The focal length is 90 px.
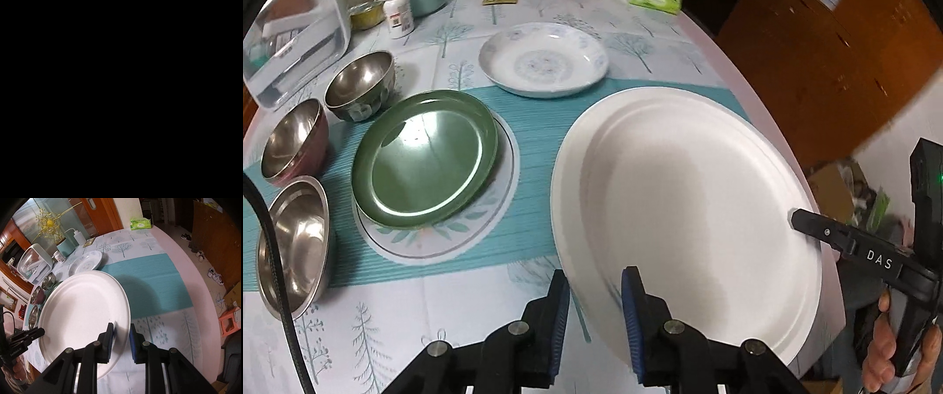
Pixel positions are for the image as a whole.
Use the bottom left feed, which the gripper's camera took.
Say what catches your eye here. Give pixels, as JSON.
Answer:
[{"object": "orange stool", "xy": [229, 320]}]

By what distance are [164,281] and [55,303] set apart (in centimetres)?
31.1

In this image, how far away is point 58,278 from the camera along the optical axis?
17.18 inches

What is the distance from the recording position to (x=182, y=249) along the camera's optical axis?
11.31 inches

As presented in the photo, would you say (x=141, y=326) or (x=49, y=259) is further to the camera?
(x=49, y=259)

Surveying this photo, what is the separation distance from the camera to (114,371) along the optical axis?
7.13 inches

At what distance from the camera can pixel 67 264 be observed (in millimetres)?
472

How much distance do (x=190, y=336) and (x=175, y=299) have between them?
0.108 meters

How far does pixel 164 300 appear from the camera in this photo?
0.229 meters

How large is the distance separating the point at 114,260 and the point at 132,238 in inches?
7.86

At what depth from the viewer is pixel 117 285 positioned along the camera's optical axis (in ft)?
0.482

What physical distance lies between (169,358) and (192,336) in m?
0.180

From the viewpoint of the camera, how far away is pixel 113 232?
0.502 meters

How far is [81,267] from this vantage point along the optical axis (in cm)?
39.3

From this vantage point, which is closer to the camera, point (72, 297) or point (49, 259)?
point (72, 297)

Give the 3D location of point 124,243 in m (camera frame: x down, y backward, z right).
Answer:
(-0.293, -0.394, 0.020)

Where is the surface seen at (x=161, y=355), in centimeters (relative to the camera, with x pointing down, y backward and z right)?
(4.6, -6.4, 3.5)

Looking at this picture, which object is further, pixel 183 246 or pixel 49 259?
pixel 183 246
